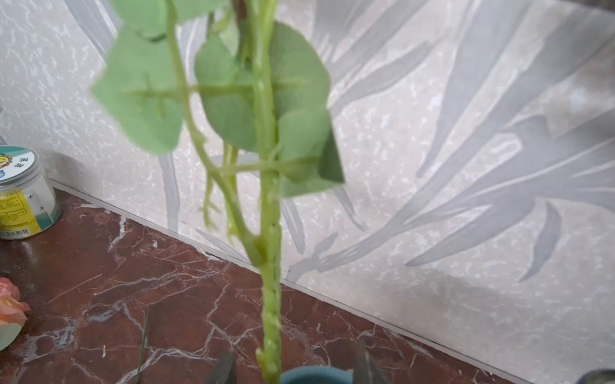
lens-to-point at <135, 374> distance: 11 inches
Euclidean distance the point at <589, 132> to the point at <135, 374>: 18 inches
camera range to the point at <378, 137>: 11 inches
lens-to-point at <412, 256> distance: 13 inches
